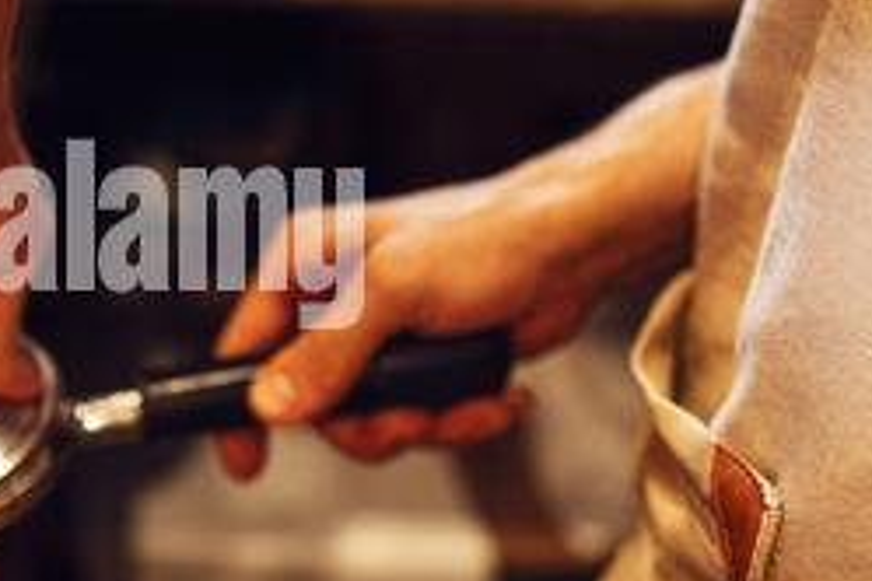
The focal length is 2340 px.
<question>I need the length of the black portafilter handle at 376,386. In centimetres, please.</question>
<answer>12.5</answer>
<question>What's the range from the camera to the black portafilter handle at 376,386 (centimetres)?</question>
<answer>78.8</answer>
